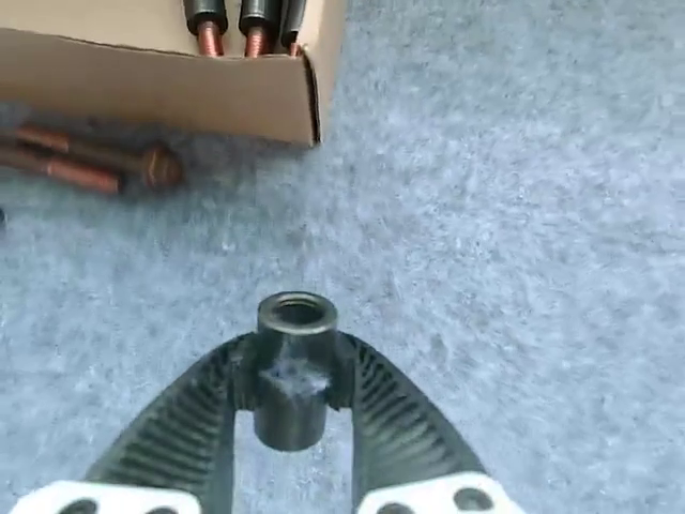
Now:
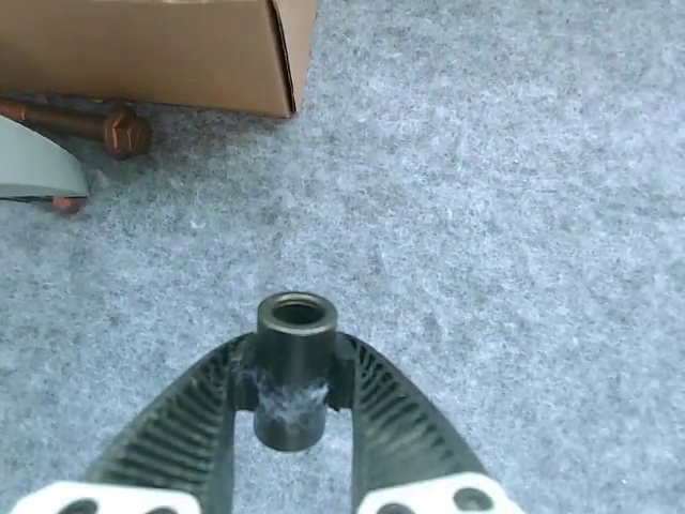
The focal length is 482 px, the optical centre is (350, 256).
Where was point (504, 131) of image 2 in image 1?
[511, 166]
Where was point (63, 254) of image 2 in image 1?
[107, 269]
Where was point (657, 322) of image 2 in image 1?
[641, 349]
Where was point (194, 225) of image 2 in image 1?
[225, 246]
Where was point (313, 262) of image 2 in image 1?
[332, 285]
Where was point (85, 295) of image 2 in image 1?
[125, 306]
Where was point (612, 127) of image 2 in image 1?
[611, 166]
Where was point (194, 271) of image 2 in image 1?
[225, 288]
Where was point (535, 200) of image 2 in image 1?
[537, 233]
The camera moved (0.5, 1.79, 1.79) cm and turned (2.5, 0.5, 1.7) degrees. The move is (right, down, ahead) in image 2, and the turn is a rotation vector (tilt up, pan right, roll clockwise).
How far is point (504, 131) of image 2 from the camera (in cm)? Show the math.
In image 1: (511, 166)
Lens distortion: small
Without the rotation = (511, 166) rotated by (-2.5, -0.5, -1.7) degrees = (503, 183)
Shift in y = 183 − 131 = 52 px
Pixels from centre = 183 − 256 = -73 px
Depth = (focal length × move down − pixels from centre × move ahead) ÷ shift = (482 × 1.79 − (-73) × 1.79) ÷ 52 = (862.78 − (-130.67)) ÷ 52 = 993.45 ÷ 52 = 19.1 cm
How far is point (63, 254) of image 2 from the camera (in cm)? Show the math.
In image 1: (107, 269)
Lens distortion: small
Without the rotation = (107, 269) rotated by (-2.5, -0.5, -1.7) degrees = (102, 298)
Shift in y = 298 − 254 = 44 px
Pixels from centre = 298 − 256 = 42 px
Depth = (focal length × move down − pixels from centre × move ahead) ÷ shift = (482 × 1.79 − 42 × 1.79) ÷ 44 = (862.78 − 75.18) ÷ 44 = 787.6 ÷ 44 = 17.9 cm
